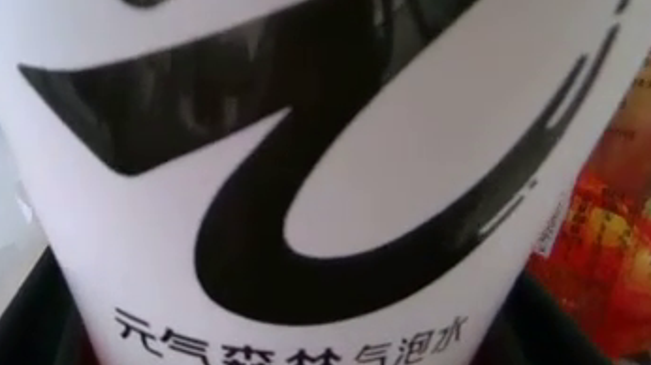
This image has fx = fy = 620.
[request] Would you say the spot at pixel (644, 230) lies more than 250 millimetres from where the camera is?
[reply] No.
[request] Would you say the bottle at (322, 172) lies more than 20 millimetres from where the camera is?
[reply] Yes.
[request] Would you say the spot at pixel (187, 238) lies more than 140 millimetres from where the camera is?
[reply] No.
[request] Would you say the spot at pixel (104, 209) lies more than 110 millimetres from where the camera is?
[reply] No.
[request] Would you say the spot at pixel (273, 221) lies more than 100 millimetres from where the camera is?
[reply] No.
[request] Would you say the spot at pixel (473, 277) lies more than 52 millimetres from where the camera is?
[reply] Yes.
